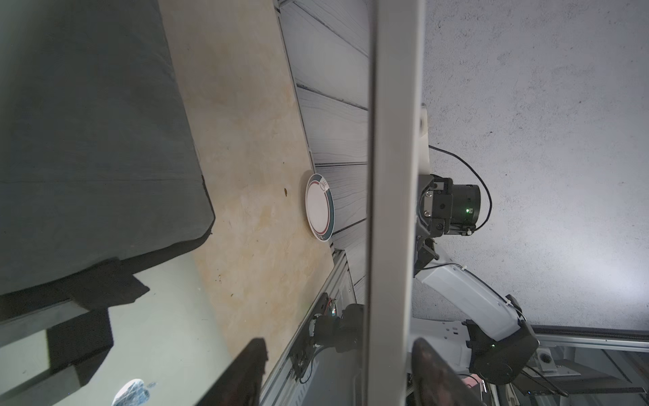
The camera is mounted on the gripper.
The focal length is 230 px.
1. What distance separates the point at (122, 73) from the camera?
217 mm.
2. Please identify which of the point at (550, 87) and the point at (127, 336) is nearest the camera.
The point at (127, 336).
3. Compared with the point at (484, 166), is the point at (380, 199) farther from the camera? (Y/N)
N.
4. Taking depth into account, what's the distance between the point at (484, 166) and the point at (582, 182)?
208 mm.
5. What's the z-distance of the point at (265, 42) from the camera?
522 mm.
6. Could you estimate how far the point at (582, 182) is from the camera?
548 mm.
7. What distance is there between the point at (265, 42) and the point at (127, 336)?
567 mm.
